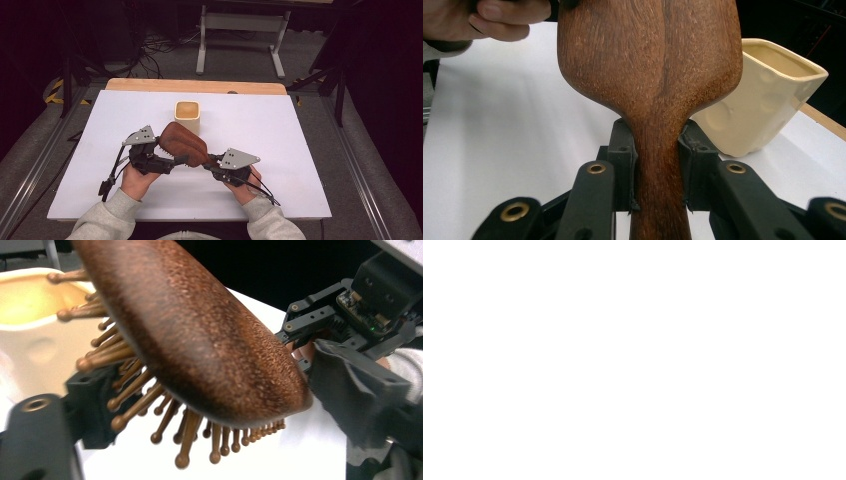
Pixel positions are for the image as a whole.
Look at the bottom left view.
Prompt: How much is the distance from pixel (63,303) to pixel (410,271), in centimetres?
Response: The distance is about 29.1 centimetres.

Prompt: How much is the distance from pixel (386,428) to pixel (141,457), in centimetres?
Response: The distance is about 19.1 centimetres.

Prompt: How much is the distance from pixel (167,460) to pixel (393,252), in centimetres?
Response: The distance is about 24.0 centimetres.

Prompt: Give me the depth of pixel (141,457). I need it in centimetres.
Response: It's roughly 20.0 centimetres from the lens.

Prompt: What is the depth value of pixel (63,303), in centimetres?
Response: I'd estimate 21.8 centimetres.

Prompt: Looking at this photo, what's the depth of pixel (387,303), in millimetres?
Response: Approximately 157 millimetres.

